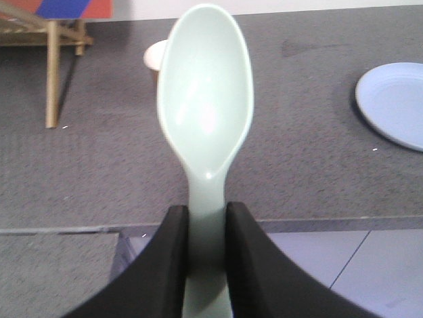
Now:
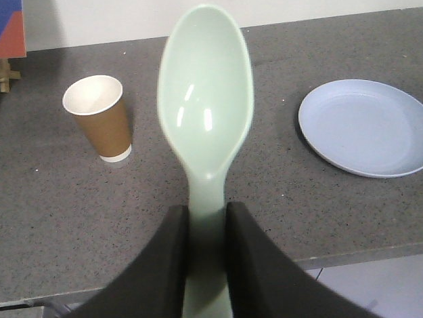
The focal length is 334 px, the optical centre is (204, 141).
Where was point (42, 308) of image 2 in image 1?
[117, 235]
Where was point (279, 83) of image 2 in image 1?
[335, 63]
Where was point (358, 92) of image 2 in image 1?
[415, 75]
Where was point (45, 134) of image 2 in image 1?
[116, 94]
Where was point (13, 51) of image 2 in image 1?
[98, 15]
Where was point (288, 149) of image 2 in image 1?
[343, 122]
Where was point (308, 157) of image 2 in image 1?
[362, 131]
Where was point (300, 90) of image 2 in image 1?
[357, 70]
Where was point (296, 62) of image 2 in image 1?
[354, 45]
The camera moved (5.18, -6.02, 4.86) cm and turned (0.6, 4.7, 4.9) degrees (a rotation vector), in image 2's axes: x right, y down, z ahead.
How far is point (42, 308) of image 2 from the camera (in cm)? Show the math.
In image 1: (117, 235)
Lens distortion: small
Without the rotation = (117, 235) rotated by (-0.6, -4.7, -4.9) degrees = (96, 250)
Parallax in y = 250 - 308 = -58 px
Pixels from centre = 250 - 141 = 109 px
Depth = (focal length * move down - pixels from centre * move ahead) / parallax = (334 * (-6.02) - 109 * 4.86) / (-58) = (-2010.68 - 529.74) / (-58) = -2540.42 / (-58) = 43.8 cm
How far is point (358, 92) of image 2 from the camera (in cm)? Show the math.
In image 1: (415, 75)
Lens distortion: small
Without the rotation = (415, 75) rotated by (-0.6, -4.7, -4.9) degrees = (372, 66)
Parallax in y = 66 - 92 = -26 px
Pixels from centre = 66 - 141 = -75 px
Depth = (focal length * move down - pixels from centre * move ahead) / parallax = (334 * (-6.02) - (-75) * 4.86) / (-26) = (-2010.68 - (-364.5)) / (-26) = -1646.18 / (-26) = 63.3 cm
